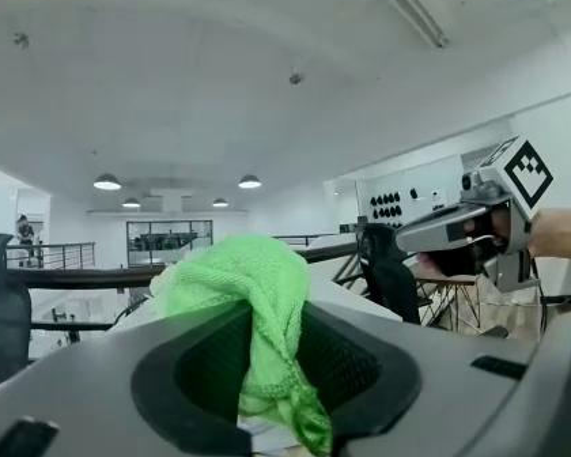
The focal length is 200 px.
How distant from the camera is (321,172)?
4.100m

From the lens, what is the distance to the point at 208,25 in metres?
1.687

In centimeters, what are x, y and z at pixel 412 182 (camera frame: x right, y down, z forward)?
(305.3, -100.8, 444.4)

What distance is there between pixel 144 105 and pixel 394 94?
4357 mm

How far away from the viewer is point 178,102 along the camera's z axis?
118.12 inches

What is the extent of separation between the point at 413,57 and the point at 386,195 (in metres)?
3.356

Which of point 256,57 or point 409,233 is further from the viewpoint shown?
point 256,57

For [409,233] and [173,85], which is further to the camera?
[173,85]

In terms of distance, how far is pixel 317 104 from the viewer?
360.2 cm

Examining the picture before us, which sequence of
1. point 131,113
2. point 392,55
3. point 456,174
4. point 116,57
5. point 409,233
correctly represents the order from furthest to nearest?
point 456,174 > point 131,113 > point 392,55 > point 116,57 > point 409,233

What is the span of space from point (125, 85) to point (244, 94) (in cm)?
205.9

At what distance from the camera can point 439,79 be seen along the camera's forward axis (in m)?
2.038

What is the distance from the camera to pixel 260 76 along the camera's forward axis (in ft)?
8.988

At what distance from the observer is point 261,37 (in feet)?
6.570

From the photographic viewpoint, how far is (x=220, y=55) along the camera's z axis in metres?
2.203

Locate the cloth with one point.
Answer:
[239, 291]

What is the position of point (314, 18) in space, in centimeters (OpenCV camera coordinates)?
(41.8, -254.0, 173.9)

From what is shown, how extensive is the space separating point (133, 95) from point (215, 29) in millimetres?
1944
